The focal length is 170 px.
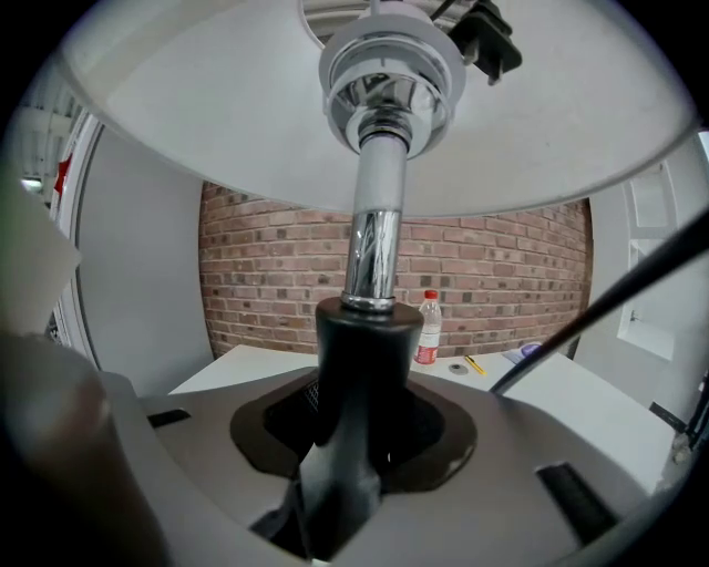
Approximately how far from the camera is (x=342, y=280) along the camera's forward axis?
611 millimetres

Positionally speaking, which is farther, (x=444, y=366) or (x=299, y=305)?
(x=299, y=305)

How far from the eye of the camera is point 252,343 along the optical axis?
0.678m

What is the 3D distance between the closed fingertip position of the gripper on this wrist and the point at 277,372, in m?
0.413

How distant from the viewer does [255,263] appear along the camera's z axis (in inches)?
24.64

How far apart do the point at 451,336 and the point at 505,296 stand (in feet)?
0.984

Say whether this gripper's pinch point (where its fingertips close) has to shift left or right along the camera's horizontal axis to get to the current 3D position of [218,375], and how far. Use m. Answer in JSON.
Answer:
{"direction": "left", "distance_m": 0.366}

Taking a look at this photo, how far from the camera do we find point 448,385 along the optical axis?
0.065 meters

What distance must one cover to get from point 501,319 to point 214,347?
4.601 feet

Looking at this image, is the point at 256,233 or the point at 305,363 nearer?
the point at 305,363

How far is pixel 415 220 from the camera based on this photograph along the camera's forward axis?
56.5 centimetres

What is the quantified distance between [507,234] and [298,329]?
0.957 meters

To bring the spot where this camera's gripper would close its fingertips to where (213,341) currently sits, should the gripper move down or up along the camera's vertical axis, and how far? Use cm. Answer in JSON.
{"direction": "down", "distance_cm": 25.7}

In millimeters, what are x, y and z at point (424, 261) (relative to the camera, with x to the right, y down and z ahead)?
(253, -76, 583)

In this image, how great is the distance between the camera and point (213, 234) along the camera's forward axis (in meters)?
0.623

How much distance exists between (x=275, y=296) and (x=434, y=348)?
0.593 meters

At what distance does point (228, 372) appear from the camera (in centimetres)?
37.1

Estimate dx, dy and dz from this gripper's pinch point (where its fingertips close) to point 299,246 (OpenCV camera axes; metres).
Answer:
(-0.202, -0.190, 0.498)

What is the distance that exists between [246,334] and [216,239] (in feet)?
1.507

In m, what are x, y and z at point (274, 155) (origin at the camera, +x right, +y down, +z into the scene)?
(-0.055, -0.086, 0.090)

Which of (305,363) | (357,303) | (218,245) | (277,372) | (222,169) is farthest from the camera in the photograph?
(218,245)

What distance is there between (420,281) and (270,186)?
0.577m

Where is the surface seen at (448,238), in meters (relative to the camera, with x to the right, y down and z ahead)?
(0.344, -0.164, 0.565)

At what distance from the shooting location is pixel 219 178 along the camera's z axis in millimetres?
94

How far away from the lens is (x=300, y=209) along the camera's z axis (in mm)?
581

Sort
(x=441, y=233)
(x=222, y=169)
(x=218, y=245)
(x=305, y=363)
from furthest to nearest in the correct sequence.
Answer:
(x=218, y=245) → (x=441, y=233) → (x=305, y=363) → (x=222, y=169)

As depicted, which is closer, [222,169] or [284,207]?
[222,169]
